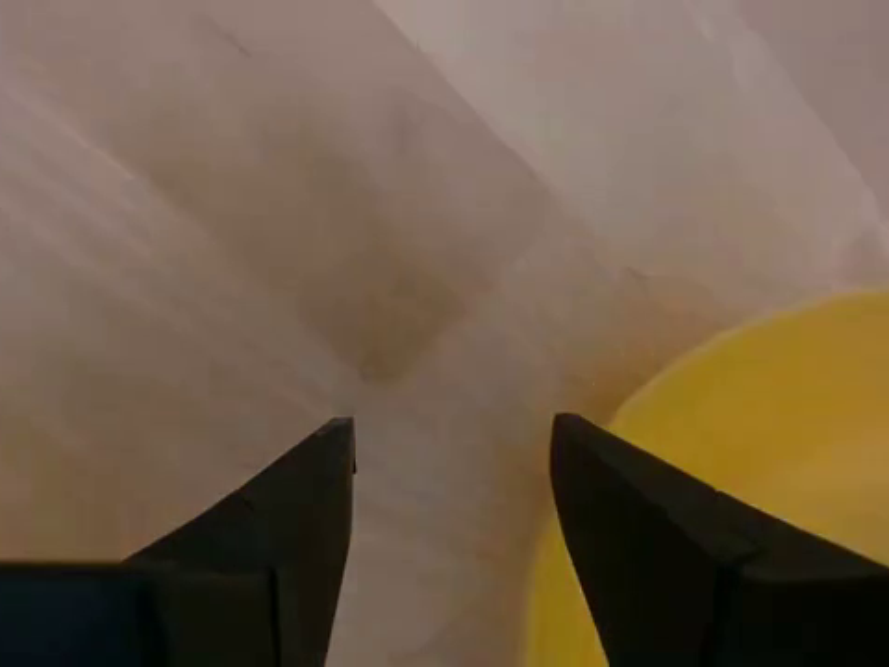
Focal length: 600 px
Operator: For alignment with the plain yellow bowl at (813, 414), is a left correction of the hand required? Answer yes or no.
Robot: No.
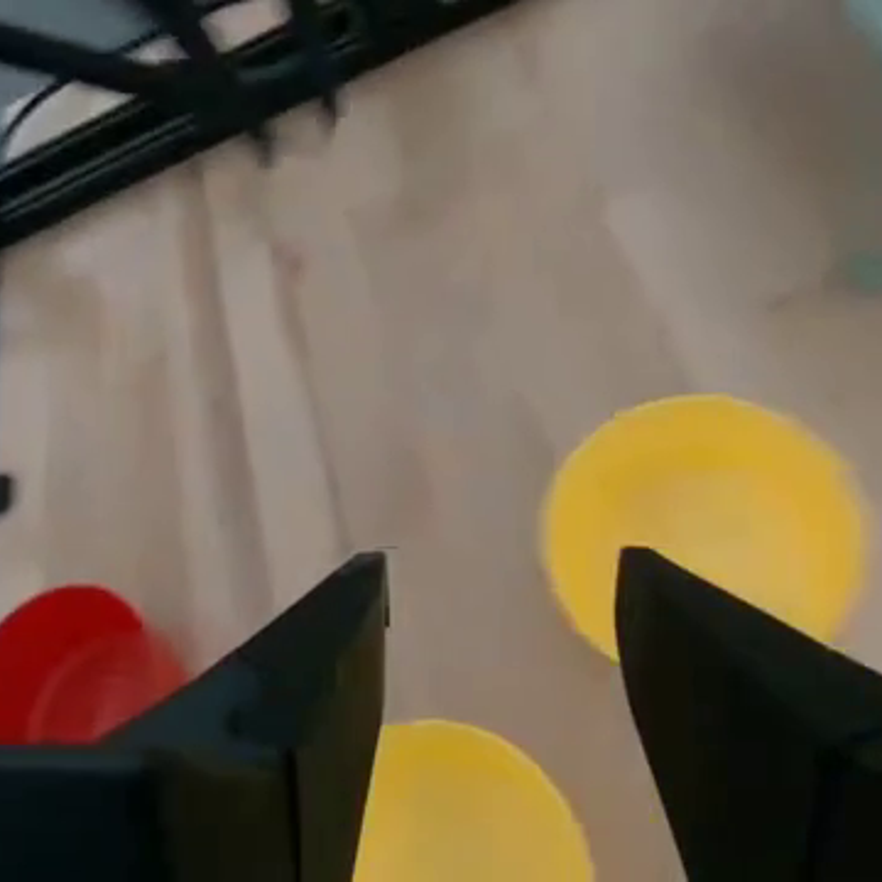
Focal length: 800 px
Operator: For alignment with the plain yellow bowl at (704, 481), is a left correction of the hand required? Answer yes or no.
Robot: No.
